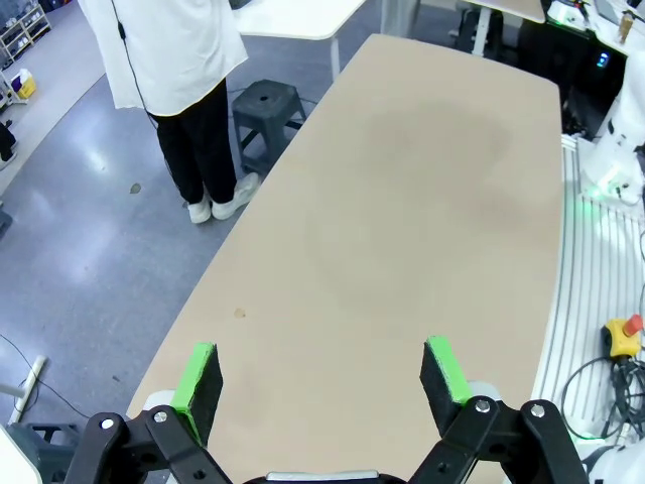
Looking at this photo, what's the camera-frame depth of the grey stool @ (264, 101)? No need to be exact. 160 cm or so.
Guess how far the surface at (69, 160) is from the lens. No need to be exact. Somewhere near 222 cm.
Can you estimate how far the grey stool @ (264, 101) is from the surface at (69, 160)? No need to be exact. 174 cm or so.
